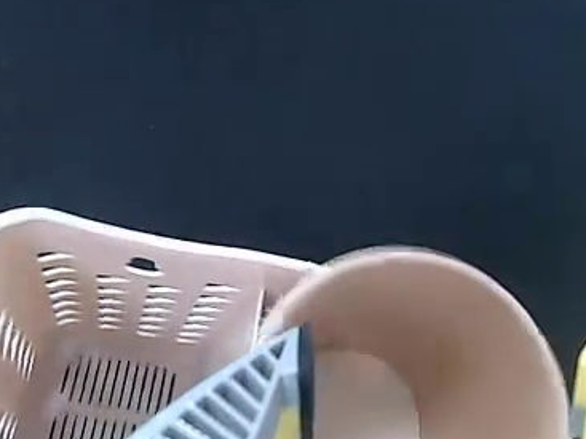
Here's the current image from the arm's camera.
Looking at the point at [182, 112] and the point at [498, 23], the camera sits closer to the point at [182, 112].
Looking at the point at [11, 150] and the point at [358, 53], the camera sits closer to the point at [11, 150].
The z-distance from the camera to the point at [379, 213] is 16 in.
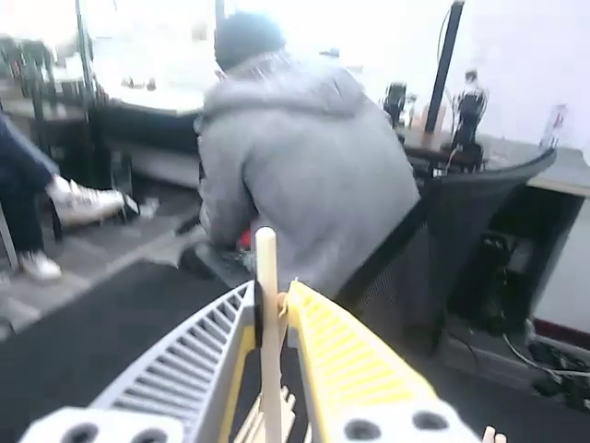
Looking at the point at [112, 247] and the point at [168, 59], the camera sits closer to the point at [112, 247].
Looking at the point at [39, 344] and the point at [140, 38], the camera sits closer to the point at [39, 344].
The z-distance from the camera to the point at [151, 242] is 83 in.
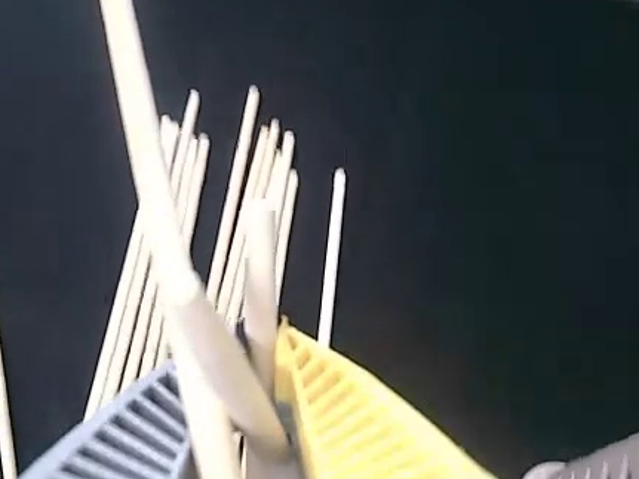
Looking at the point at [415, 441] and the point at [166, 48], the camera sits closer to the point at [415, 441].
The z-distance from the camera to the point at [214, 74] is 15 in.
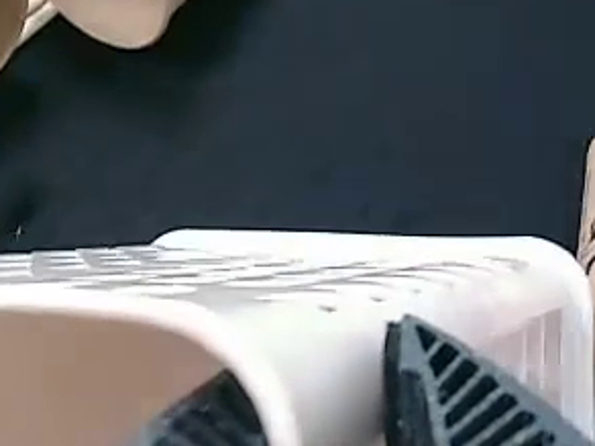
The z-distance from the camera to the point at [115, 145] is 14 in.
